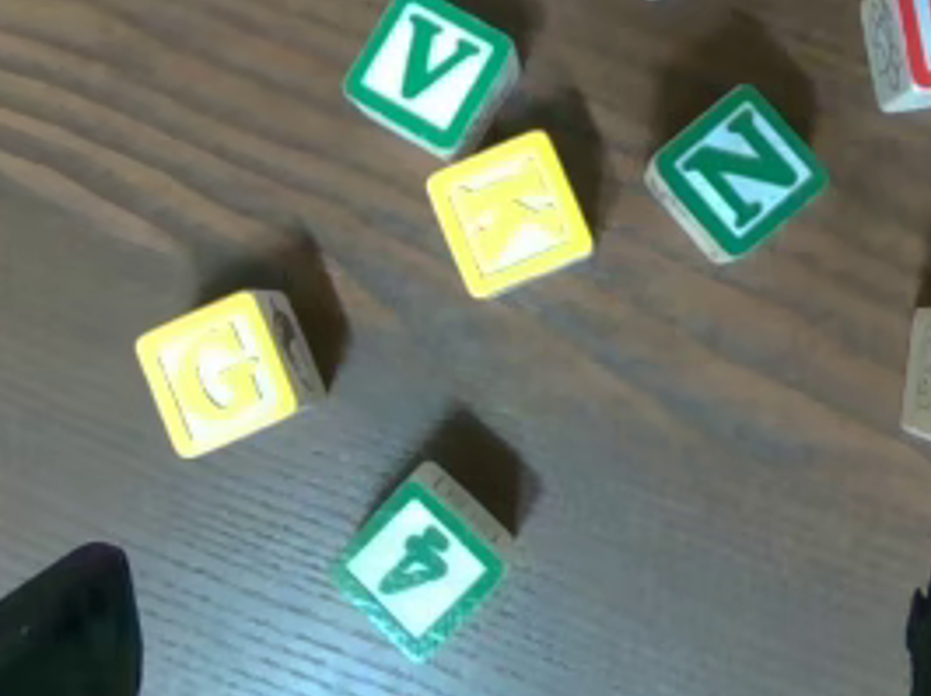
**Question:** If a hand at the photo's centre retreats from the cropped cube located at <736, 176>, does it go left or right?
**Answer:** Left.

**Question:** Before grasping, the arm should get the cropped cube located at <736, 176> into the image centre. Should the camera yaw left or right?
**Answer:** Right.

